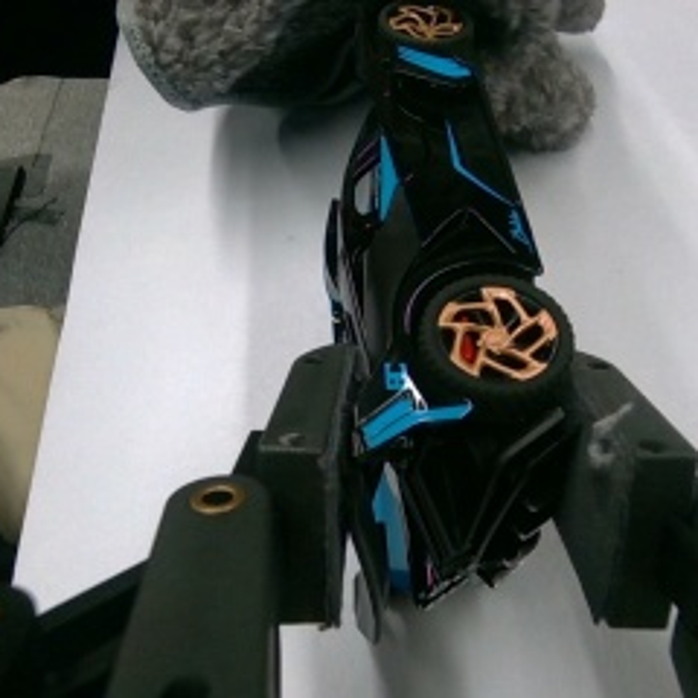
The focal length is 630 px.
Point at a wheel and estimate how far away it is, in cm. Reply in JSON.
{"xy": [495, 341], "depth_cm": 7.7}
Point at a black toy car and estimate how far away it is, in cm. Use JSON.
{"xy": [443, 312], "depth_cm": 8.0}
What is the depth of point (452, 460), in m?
0.08
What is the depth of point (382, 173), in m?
0.10
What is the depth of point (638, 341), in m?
0.17
